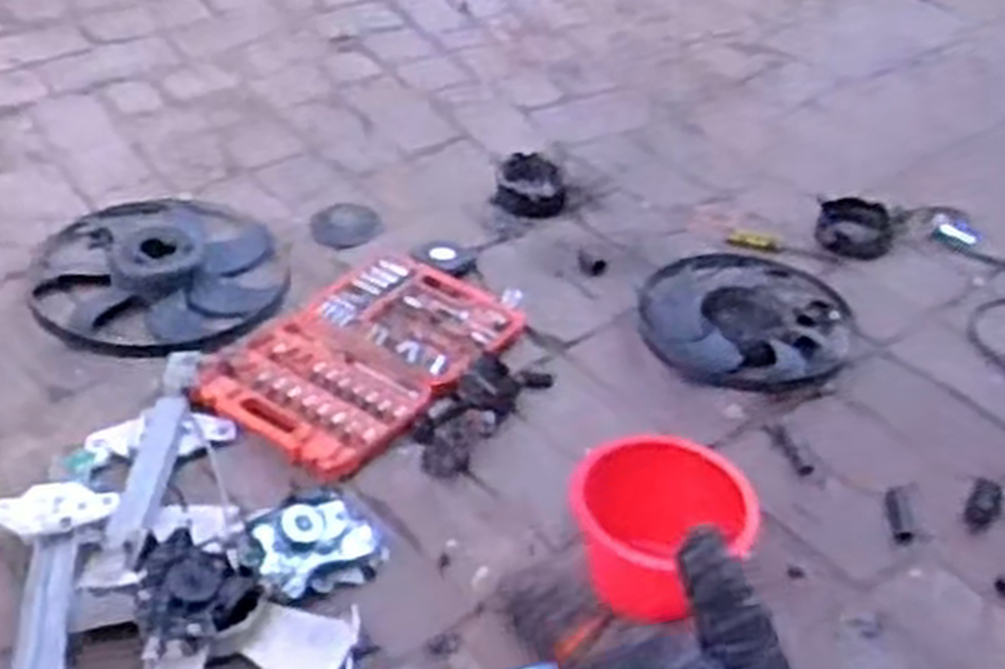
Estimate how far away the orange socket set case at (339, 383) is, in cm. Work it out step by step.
Edge pixels: (193, 400), (525, 318)
Real size ≈ 43.0 cm
Size in the image = √((525 − 193)² + (400 − 318)²) = 342 px
Focal length ≈ 1200 px
Depth = focal length × real size ÷ size in the image = 1200 × 43.0 ÷ 342 = 150.9 cm
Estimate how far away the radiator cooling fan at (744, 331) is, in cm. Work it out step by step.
Edge pixels: (636, 307), (854, 335)
Real size ≈ 28.8 cm
Size in the image = √((854 − 636)² + (335 − 307)²) = 220 px
Depth = focal length × real size ÷ size in the image = 1200 × 28.8 ÷ 220 = 157.1 cm
